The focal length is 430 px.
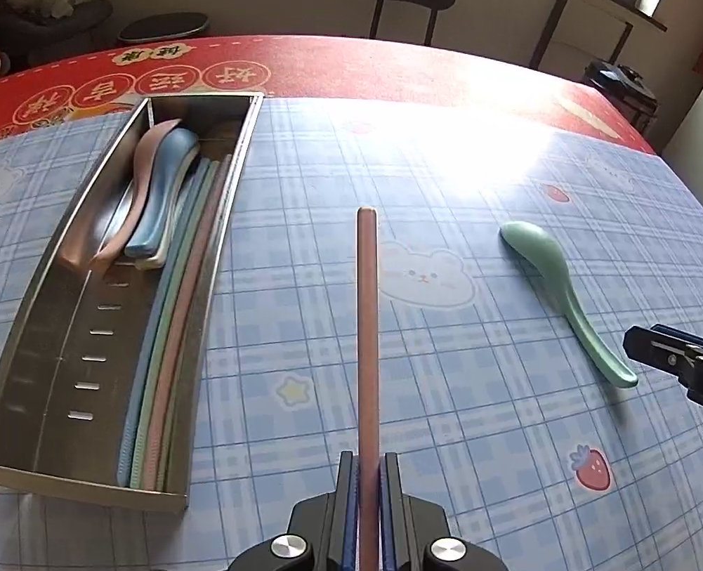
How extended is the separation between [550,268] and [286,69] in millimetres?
345

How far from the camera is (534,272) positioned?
28.3cm

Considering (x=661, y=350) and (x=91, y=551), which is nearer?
(x=91, y=551)

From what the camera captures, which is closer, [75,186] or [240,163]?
[240,163]

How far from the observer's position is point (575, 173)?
0.40 metres

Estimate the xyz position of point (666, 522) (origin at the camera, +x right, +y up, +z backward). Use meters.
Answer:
(0.188, -0.132, -0.176)

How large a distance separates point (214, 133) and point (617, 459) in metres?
0.36

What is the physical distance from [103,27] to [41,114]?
2.868 ft

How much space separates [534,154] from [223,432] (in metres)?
0.38

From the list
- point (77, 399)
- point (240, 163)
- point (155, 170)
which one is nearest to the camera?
point (77, 399)

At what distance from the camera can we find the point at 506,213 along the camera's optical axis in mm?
321

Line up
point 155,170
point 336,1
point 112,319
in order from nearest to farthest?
point 112,319, point 155,170, point 336,1

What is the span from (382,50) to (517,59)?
109.0 centimetres

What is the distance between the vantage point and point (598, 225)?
13.57 inches

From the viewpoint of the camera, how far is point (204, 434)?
0.18 m

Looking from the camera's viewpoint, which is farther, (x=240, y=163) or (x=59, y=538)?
(x=240, y=163)

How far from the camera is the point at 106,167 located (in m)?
0.23

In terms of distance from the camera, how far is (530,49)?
1.29 meters

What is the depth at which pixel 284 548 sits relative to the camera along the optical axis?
0.221ft

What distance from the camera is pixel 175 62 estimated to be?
42.6cm

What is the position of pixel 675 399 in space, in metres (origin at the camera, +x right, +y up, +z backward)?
(0.229, -0.071, -0.235)

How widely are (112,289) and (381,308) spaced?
155 mm

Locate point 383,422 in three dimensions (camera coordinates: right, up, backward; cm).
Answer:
(1.5, -6.4, -19.7)
